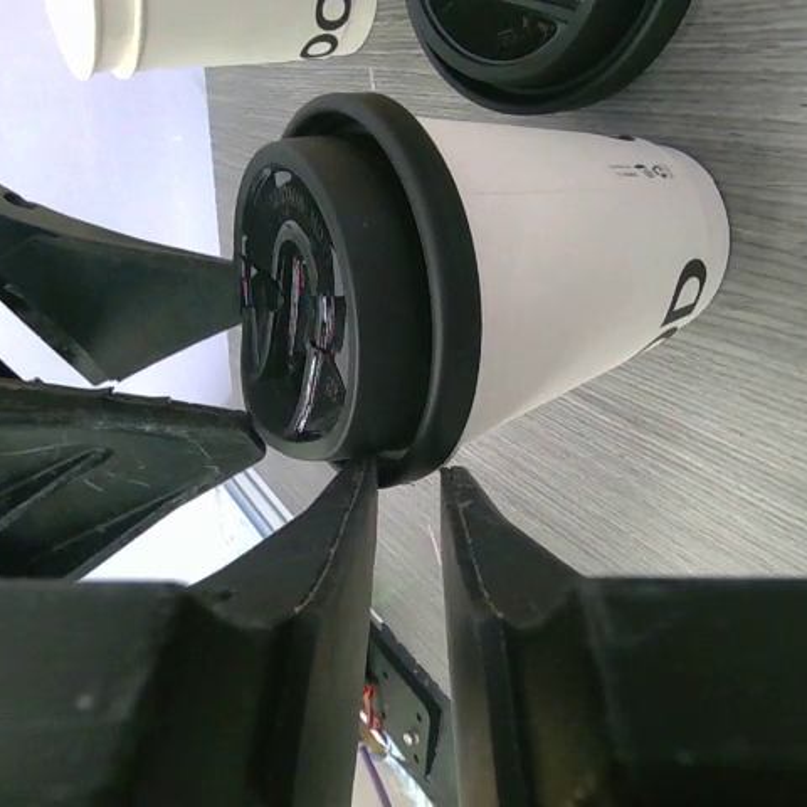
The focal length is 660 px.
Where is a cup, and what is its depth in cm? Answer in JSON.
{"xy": [123, 37], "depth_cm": 24.9}
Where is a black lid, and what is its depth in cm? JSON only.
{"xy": [520, 58], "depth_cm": 18.8}
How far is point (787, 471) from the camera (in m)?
0.191
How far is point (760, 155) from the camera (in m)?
0.178
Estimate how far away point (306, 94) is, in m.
0.376
